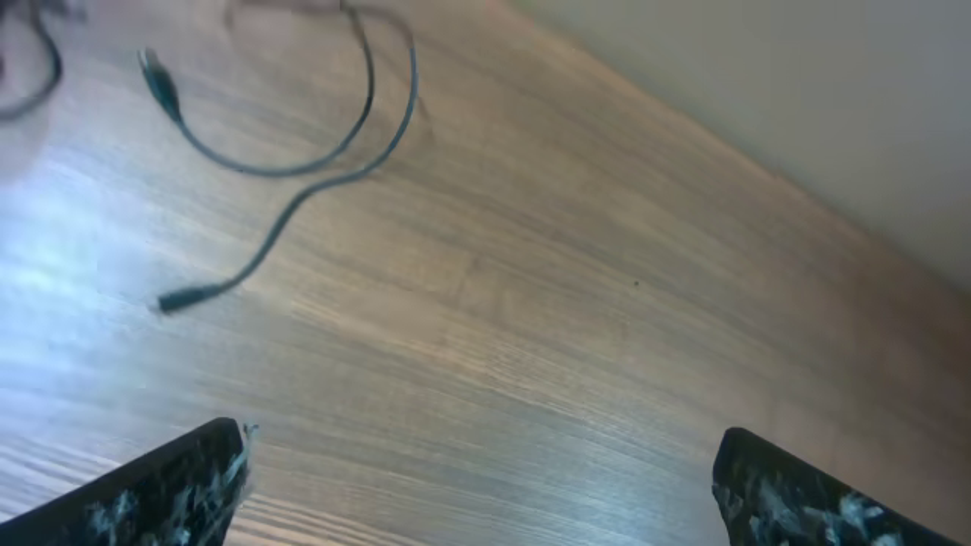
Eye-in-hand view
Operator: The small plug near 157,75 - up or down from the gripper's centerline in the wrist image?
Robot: Up
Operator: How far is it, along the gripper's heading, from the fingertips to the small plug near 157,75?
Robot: 12.2 inches
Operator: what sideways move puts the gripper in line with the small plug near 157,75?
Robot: 9.4 inches to the left
